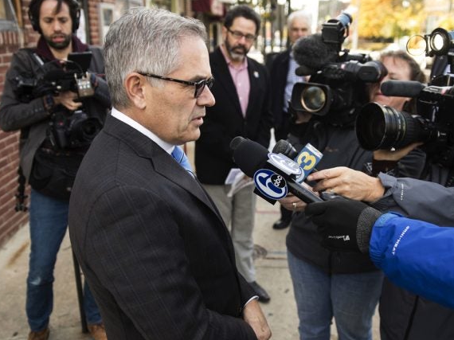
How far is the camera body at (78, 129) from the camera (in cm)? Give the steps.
Opposite edges: (49, 126), (102, 126)
Real size ≈ 29.1 cm
Size in the image = 102 - 49 = 53 px
Focal length ≈ 440 px
Distance = focal length * real size / size in the image = 440 * 29.1 / 53 = 241.6 cm
